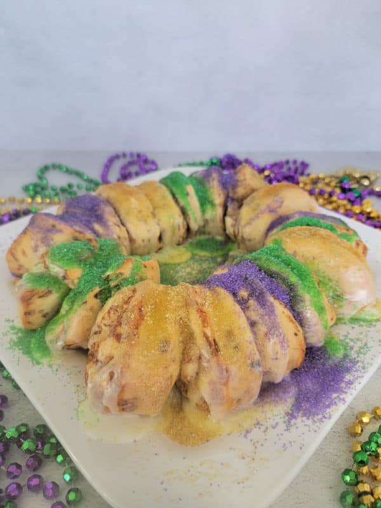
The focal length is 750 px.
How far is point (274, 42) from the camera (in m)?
1.097
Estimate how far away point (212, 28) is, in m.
1.075
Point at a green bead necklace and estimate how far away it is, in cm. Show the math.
Location: (60, 190)
Opposite edges: (22, 187), (99, 181)
Apparent size = sqrt((99 - 22)^2 + (187 - 181)^2) = 77 px
Real size ≈ 10.5 cm
Distance from the camera = focal length * real size / apparent size = 750 * 10.5 / 77 = 102.3 cm
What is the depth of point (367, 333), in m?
0.686
